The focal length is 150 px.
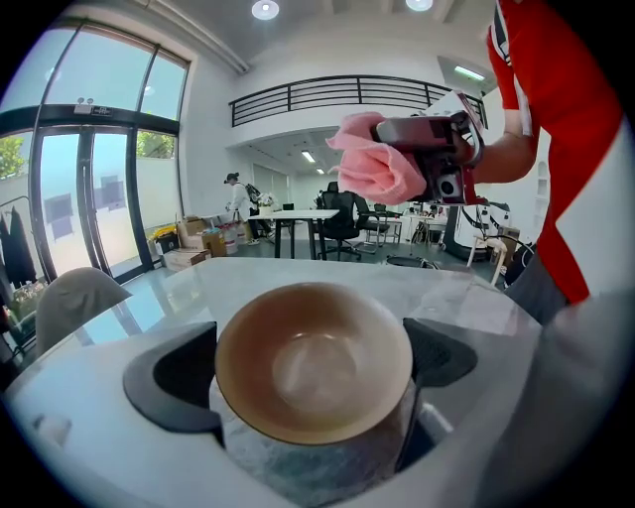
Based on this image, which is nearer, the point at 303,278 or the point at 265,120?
the point at 303,278

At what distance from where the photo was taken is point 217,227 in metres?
2.635

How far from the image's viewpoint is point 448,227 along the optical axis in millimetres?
2195

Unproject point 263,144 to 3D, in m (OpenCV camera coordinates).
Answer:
(-1.422, -3.090, 3.701)

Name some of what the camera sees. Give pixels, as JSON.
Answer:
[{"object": "bowl", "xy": [313, 359]}]

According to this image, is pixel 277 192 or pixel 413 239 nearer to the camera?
pixel 413 239

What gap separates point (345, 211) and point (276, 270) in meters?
2.082

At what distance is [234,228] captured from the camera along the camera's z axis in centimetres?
303.2

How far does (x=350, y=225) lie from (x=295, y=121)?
254.8 centimetres

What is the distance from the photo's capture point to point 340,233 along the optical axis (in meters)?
1.962

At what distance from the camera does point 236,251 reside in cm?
281.6

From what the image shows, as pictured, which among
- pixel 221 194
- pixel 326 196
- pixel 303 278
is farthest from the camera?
pixel 221 194

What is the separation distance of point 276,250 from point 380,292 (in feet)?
4.241

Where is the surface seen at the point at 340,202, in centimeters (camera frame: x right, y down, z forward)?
(43.8, -72.7, 221.0)

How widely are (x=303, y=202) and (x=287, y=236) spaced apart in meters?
2.298

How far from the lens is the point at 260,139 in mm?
2908

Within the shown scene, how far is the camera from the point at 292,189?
5.437 m

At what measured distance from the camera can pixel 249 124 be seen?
2725 millimetres
